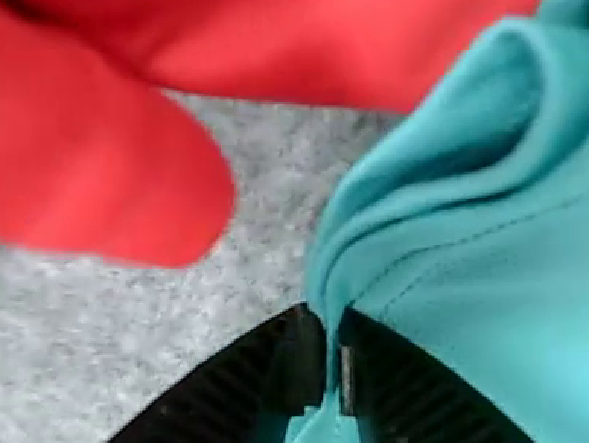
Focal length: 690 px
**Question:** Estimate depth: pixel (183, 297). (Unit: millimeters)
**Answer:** About 136 millimeters.

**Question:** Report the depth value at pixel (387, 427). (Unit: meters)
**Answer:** It's roughly 0.096 meters from the lens.

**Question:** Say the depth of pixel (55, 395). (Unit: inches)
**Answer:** Pixel (55, 395) sits about 6.0 inches away.

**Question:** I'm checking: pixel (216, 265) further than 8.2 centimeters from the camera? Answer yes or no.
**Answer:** Yes.

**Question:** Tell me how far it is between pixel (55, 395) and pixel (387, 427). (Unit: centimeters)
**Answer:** Around 8.4 centimeters.

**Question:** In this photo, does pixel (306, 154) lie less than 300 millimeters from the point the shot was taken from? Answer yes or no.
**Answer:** Yes.

